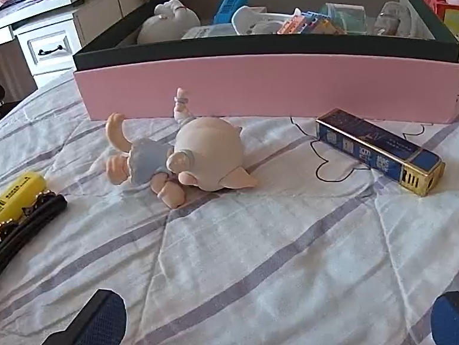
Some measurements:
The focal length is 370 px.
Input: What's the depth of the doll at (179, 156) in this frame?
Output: 0.176 meters
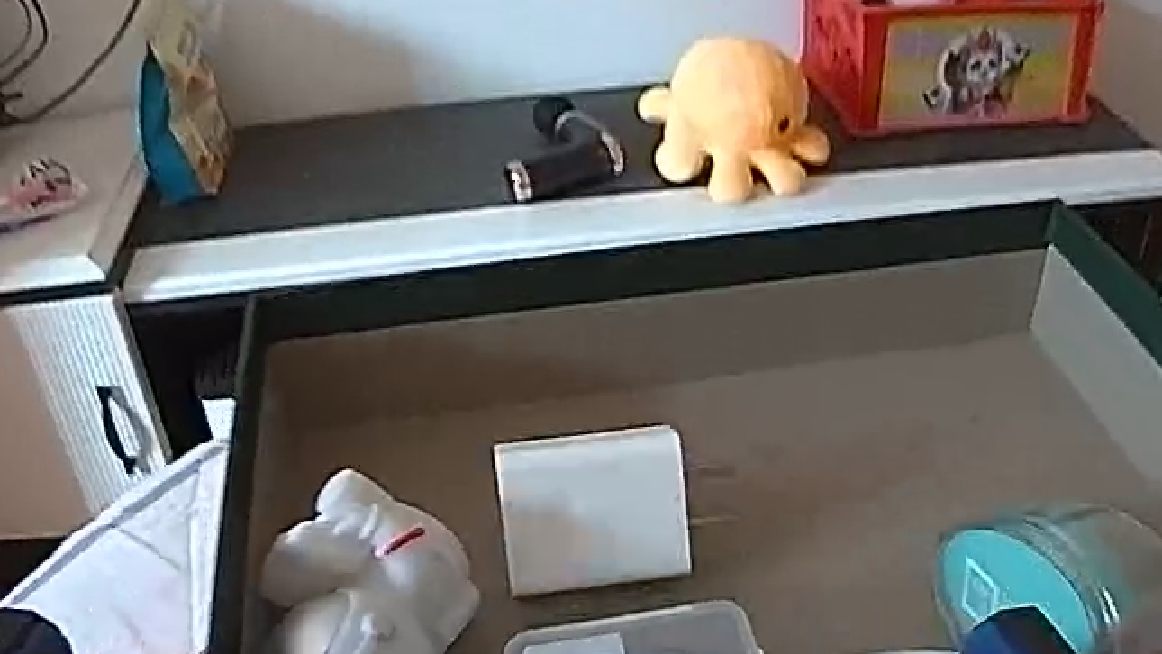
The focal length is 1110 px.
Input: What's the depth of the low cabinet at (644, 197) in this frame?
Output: 1.130 meters
